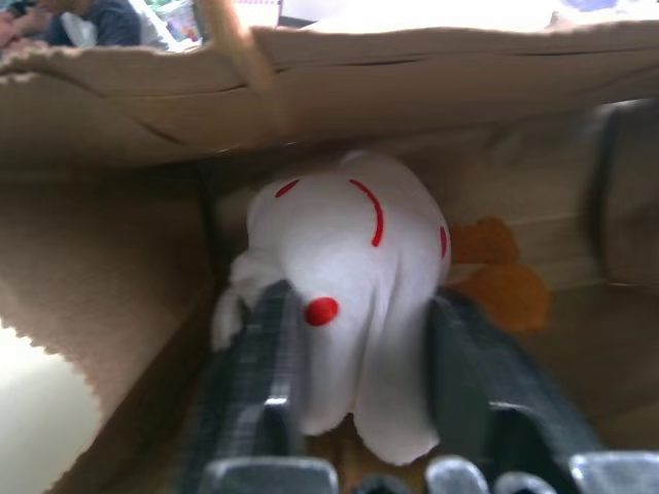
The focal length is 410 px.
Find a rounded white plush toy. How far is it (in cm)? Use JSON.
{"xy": [346, 278], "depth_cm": 8.3}
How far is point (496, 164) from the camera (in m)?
0.160
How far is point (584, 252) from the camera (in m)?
0.154
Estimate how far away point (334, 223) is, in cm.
9.0
